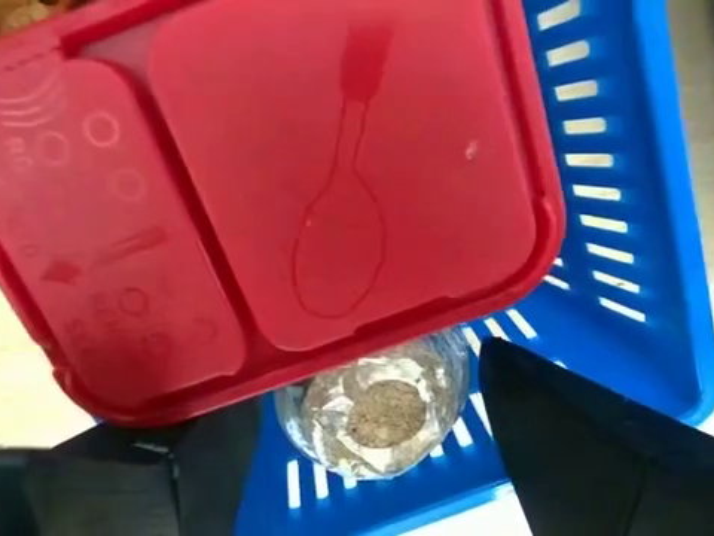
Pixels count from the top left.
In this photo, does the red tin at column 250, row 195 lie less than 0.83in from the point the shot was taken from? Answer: no
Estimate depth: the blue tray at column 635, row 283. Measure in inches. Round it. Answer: It's about 4in away.
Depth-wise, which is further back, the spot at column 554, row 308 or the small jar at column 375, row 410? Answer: It's the spot at column 554, row 308.
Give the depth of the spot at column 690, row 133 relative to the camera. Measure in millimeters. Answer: I'd estimate 140mm.
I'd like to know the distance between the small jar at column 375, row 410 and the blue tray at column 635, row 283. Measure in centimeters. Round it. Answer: Close to 6cm.
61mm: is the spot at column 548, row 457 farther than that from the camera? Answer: yes
